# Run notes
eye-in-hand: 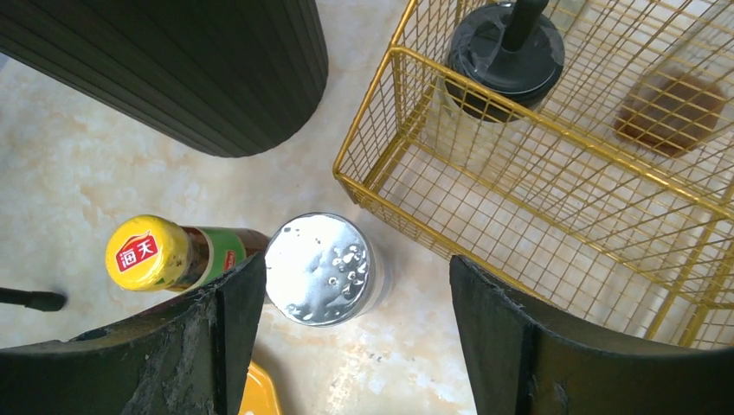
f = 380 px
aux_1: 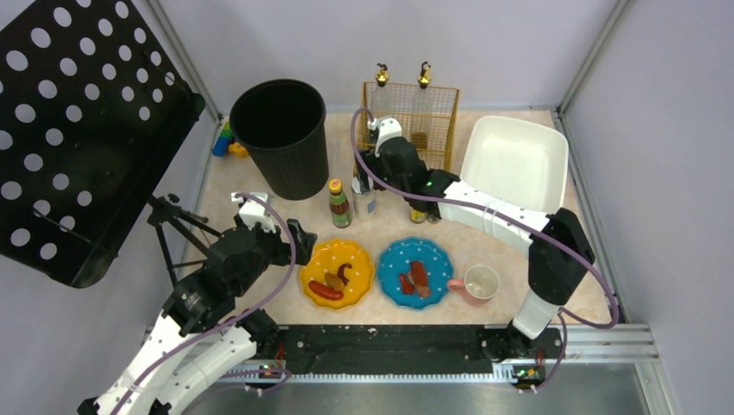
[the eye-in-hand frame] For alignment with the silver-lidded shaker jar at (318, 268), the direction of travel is left.
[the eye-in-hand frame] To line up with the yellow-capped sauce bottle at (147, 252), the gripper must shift left.
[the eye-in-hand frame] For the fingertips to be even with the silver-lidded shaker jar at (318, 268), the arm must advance 17 mm.
